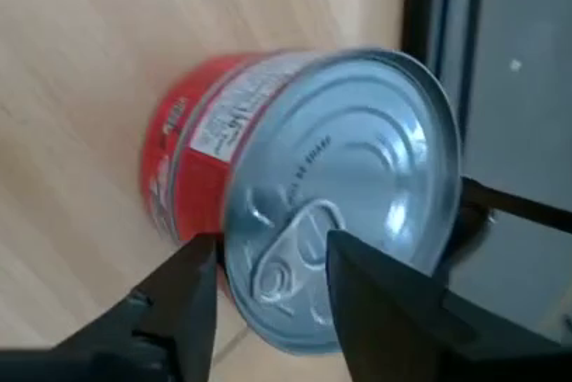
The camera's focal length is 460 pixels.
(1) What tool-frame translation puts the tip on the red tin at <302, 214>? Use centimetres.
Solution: 1.0 cm right; 0.4 cm up; 1.4 cm forward
